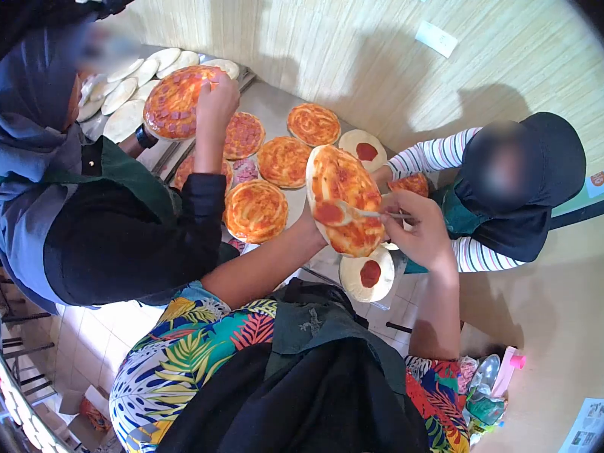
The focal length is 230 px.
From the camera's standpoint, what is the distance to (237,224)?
679mm

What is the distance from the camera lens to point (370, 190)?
1.341 ft

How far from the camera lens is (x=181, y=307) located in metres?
0.27

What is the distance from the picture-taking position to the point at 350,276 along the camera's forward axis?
712mm

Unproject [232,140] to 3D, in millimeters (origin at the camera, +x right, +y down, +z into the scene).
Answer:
(-240, -298, 739)

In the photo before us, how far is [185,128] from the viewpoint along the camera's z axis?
39.0 cm

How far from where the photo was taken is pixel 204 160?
31.6cm

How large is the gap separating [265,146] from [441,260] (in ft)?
2.21

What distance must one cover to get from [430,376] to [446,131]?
97.9cm

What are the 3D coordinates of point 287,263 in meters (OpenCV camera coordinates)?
(-0.021, 0.053, 0.334)

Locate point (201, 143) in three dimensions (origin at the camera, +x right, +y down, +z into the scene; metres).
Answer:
(-0.150, -0.125, 0.309)

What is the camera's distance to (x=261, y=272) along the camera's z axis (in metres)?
0.33

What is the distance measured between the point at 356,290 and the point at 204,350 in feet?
2.00

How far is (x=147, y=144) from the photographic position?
1.375 ft

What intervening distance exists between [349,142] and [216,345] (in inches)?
30.97

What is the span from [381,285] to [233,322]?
62.2cm

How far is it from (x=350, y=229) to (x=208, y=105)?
290 millimetres

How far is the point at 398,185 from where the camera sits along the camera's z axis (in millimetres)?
849
